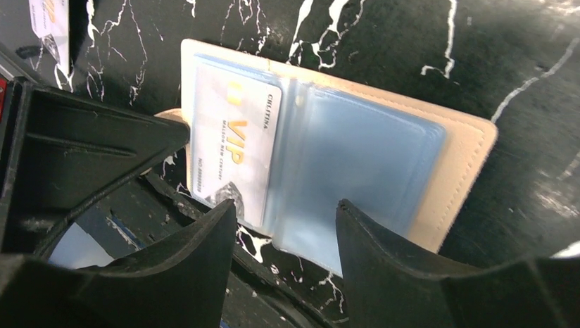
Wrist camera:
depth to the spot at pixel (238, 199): 18.5 centimeters.
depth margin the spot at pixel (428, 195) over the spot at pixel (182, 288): 5.8 centimeters.
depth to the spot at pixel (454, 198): 12.9 centimeters.
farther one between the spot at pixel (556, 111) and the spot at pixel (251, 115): The spot at pixel (251, 115).
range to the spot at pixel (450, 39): 11.4 centimeters.
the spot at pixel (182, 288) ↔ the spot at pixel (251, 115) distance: 10.2 centimeters.
